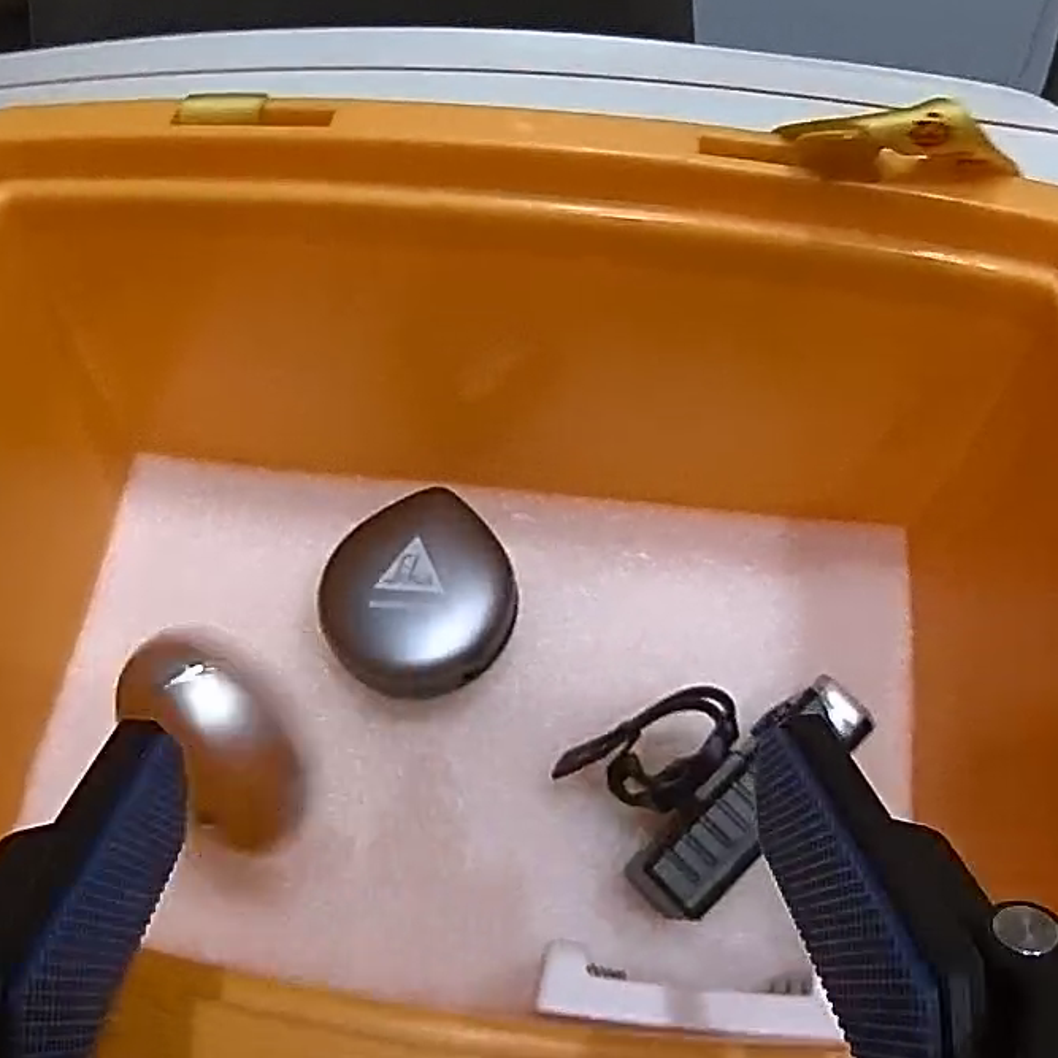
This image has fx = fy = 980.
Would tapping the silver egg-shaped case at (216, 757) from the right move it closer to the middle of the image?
no

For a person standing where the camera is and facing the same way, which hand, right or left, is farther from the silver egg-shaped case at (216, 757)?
right

